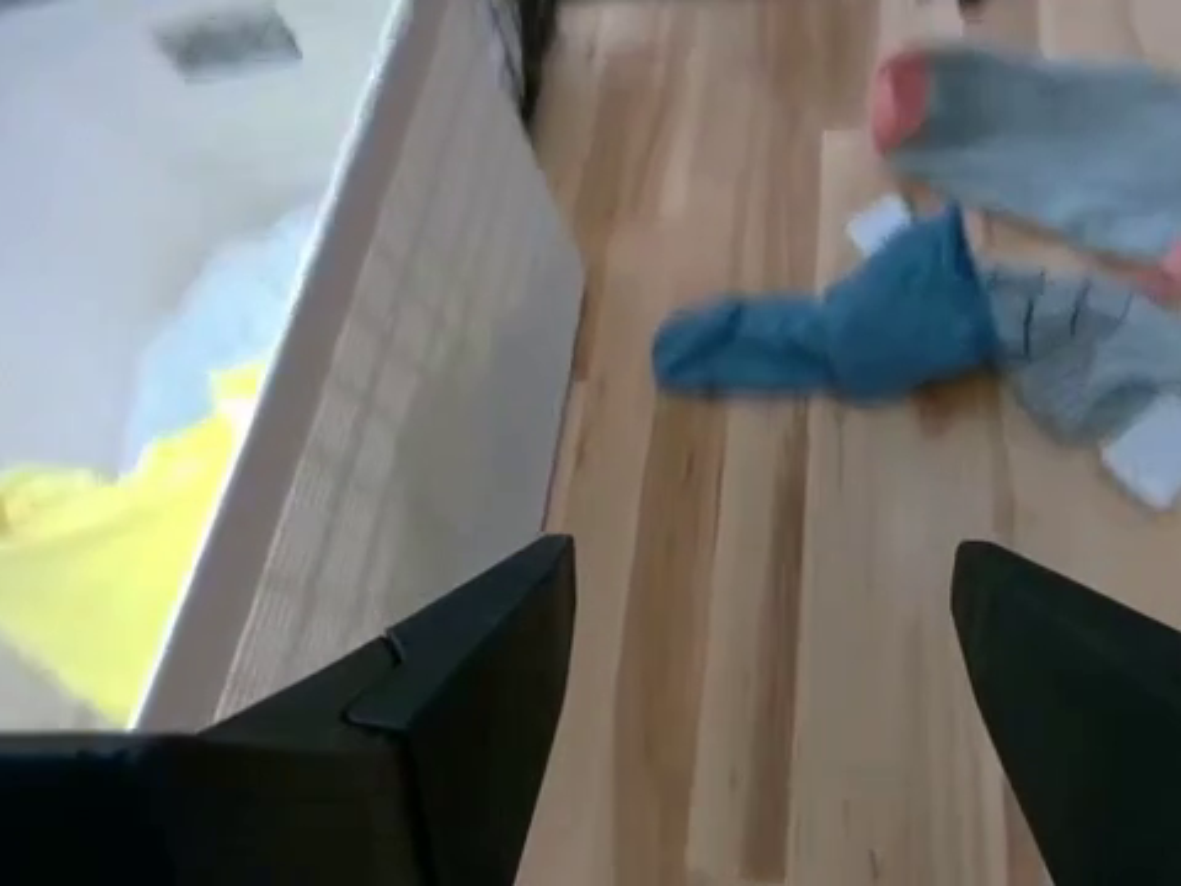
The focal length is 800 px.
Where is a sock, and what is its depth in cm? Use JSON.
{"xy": [1073, 146], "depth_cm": 43.3}
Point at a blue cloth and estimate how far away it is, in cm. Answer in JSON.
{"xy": [894, 331], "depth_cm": 39.2}
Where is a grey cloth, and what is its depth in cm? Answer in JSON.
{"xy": [1101, 353], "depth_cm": 37.4}
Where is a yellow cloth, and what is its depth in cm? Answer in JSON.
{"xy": [75, 542], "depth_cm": 28.6}
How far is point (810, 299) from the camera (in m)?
0.441
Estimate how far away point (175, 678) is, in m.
0.203
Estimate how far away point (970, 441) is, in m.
0.392
